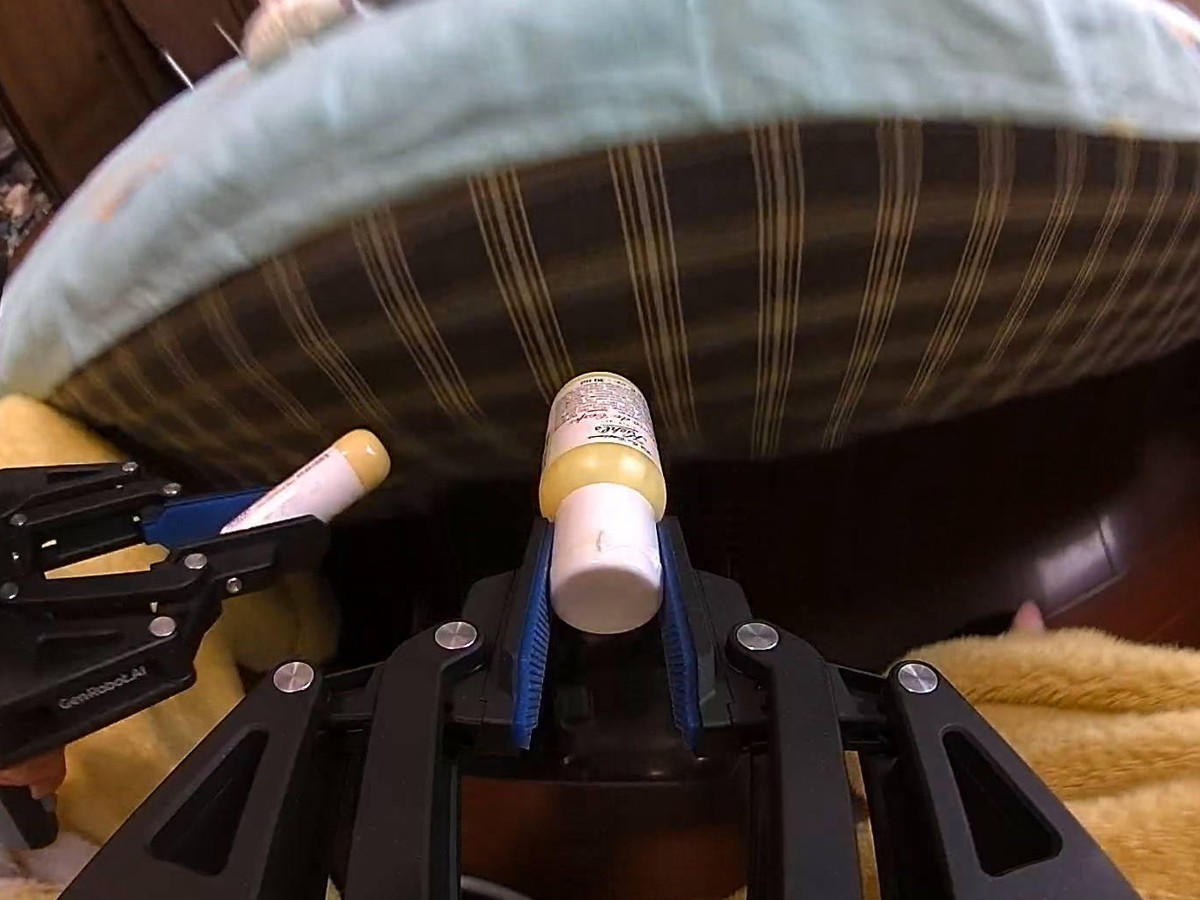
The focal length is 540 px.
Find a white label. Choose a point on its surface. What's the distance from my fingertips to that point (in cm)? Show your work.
Where the fingertips would meet: at (602, 553), depth ≈ 12.9 cm
White label: at (598, 408), depth ≈ 13.0 cm
Forward = object depth − fingertip depth = 13.0 − 12.9 = 0.1 cm
Right of the fingertips ≈ -0.1 cm
Down from the fingertips ≈ -3.6 cm
Total distance = √(forward² + right² + down²) = √(0.1² + (-0.1)² + (-3.6)²) = 3.6 cm
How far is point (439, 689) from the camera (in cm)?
6.7
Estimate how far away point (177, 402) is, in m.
0.193
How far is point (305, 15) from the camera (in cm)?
19.3
